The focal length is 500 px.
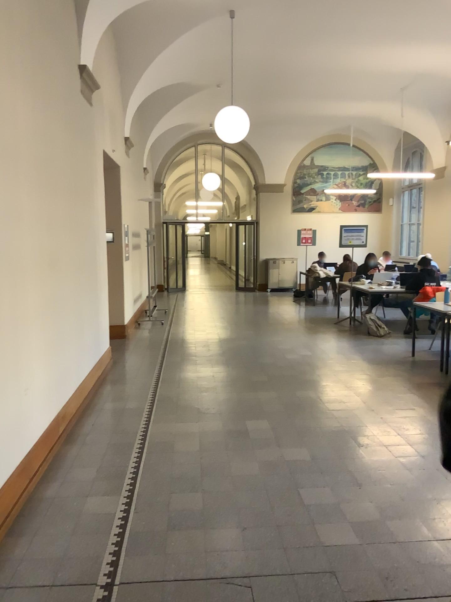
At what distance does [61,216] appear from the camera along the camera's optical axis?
3.98 m

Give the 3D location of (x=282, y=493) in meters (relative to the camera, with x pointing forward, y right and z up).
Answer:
(3.04, 0.35, -1.21)

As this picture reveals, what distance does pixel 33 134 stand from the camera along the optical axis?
3.26m

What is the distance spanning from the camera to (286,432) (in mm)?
4004

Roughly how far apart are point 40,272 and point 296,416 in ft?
7.99

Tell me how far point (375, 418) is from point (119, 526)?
7.98 ft

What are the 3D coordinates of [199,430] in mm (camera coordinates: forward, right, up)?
(4055, -202, -1104)

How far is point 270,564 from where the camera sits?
2.39 meters

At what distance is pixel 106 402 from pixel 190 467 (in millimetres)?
1623

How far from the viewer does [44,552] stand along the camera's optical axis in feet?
8.07

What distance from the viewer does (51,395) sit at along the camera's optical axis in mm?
3633

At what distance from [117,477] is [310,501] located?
124cm

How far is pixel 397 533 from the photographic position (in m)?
2.63

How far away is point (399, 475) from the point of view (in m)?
3.28

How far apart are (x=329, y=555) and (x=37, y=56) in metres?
3.56

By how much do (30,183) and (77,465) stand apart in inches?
75.0

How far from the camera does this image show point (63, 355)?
4.01m

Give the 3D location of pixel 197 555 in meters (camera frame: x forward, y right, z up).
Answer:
(2.46, -0.13, -1.28)
